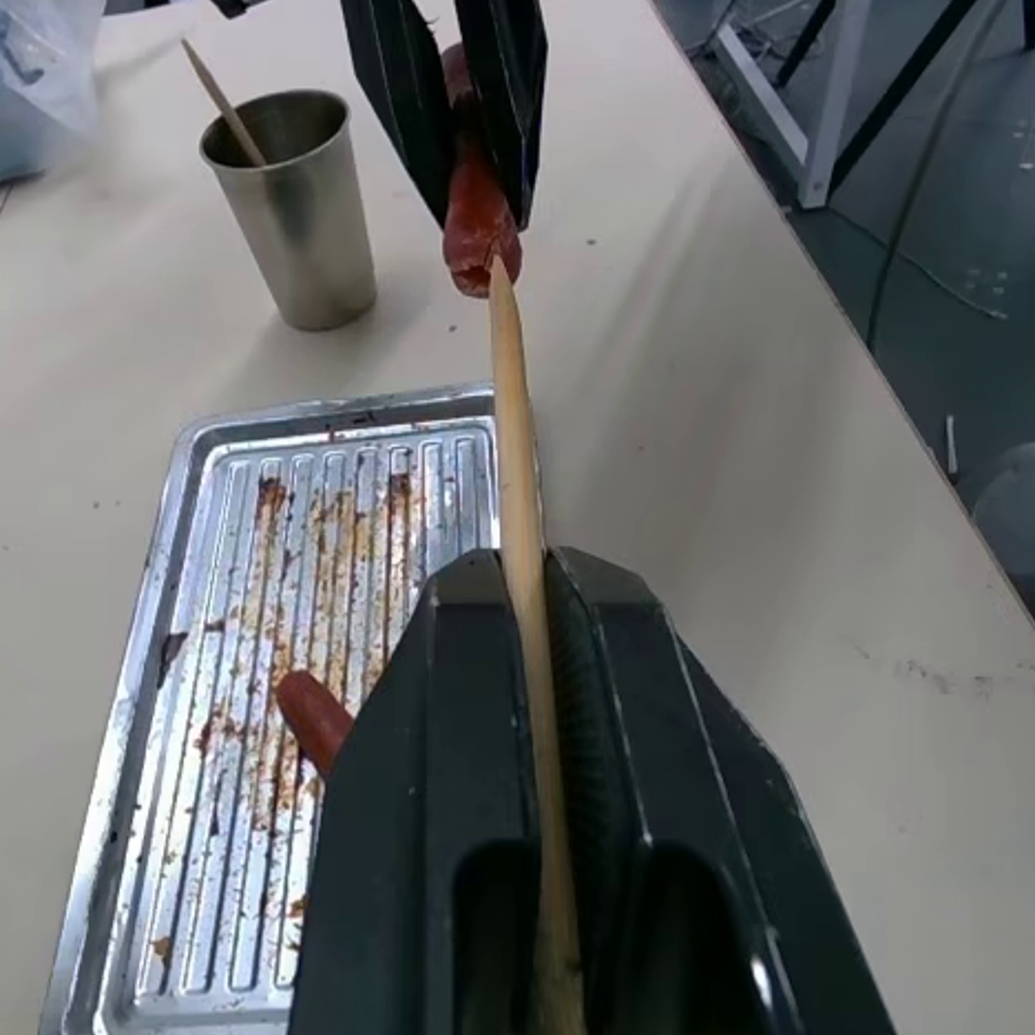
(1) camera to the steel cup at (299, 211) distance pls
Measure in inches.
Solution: 13.5
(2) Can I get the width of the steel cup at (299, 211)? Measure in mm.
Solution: 50
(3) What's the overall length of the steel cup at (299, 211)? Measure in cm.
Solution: 9.7
